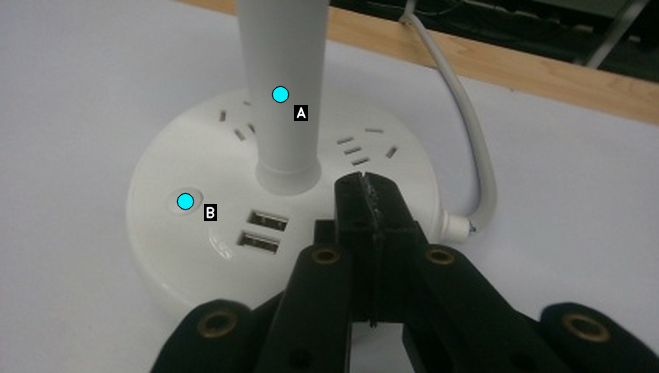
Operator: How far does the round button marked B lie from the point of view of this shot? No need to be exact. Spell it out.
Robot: twelve centimetres
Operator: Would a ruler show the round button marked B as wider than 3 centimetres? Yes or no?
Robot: no
